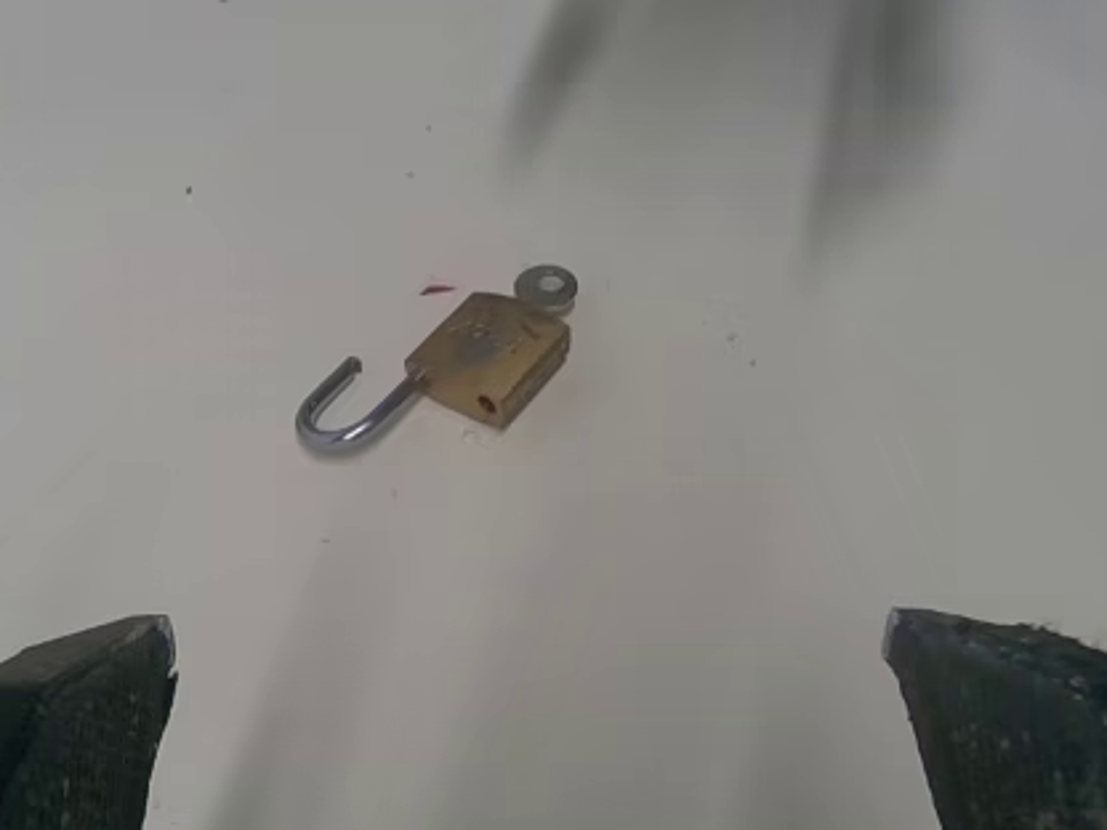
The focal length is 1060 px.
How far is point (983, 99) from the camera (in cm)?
21.7
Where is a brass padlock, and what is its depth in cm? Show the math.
Pixel: (485, 363)
Endpoints: (312, 451), (565, 321)
Apparent span = √((565 − 312)² + (451 − 321)²) = 284 px
Actual span ≈ 5.3 cm
Depth = focal length × actual span ÷ apparent span = 1060 × 5.3 ÷ 284 = 19.8 cm
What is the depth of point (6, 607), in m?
0.184
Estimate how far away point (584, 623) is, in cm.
16.7
